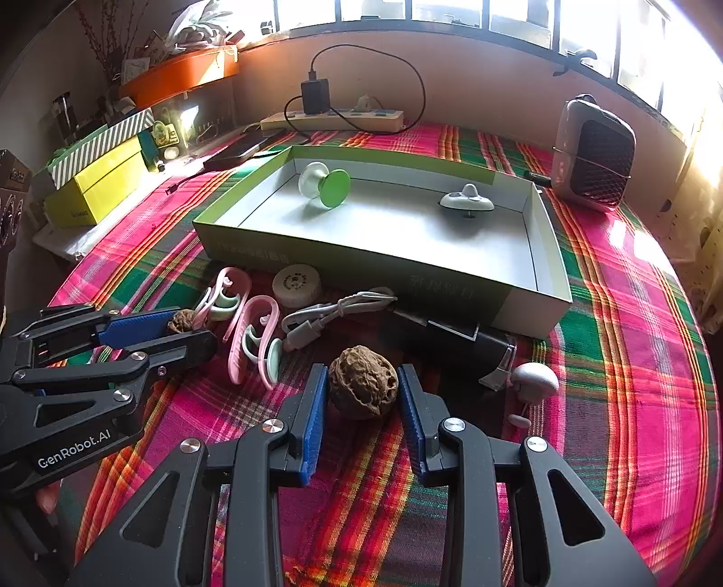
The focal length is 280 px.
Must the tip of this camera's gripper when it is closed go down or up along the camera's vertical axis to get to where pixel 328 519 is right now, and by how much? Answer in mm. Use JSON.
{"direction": "down", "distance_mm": 53}

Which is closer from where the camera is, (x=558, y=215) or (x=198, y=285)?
(x=198, y=285)

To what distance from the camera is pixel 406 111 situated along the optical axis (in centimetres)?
44.3

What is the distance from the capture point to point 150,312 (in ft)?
0.413

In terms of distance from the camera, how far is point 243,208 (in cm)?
21.3

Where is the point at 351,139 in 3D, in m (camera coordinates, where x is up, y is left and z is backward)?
(0.234, 0.011, -0.351)

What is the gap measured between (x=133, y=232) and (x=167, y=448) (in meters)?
0.269

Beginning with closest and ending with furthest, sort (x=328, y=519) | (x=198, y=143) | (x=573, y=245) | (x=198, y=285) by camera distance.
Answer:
(x=328, y=519), (x=198, y=285), (x=573, y=245), (x=198, y=143)

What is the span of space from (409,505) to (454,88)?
0.581 m

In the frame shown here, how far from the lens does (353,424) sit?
0.384ft

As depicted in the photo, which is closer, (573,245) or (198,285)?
(198,285)

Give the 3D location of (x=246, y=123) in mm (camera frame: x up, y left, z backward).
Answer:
(433, 272, -527)

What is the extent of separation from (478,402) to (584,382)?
0.074 meters

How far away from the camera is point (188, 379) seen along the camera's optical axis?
129 millimetres

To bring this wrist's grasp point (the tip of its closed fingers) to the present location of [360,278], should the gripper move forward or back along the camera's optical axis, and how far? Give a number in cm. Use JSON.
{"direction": "forward", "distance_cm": 2.1}

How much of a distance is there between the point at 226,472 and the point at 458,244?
19.3cm

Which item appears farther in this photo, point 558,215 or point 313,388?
point 558,215

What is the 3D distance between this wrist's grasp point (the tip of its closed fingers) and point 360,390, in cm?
2.9

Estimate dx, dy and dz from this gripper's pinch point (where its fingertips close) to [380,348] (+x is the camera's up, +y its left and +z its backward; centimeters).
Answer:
(1.3, -0.9, -1.2)

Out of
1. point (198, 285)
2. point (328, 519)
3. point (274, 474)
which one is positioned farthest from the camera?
point (198, 285)

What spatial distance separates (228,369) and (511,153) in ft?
1.538

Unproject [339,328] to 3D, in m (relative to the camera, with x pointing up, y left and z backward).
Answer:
(-0.014, 0.011, -0.150)

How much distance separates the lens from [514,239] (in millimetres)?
195

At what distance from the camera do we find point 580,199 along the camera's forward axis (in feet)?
0.777

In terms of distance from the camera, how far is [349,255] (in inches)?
5.52

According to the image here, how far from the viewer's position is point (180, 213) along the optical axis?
0.248 m

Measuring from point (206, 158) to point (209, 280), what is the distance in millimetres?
327
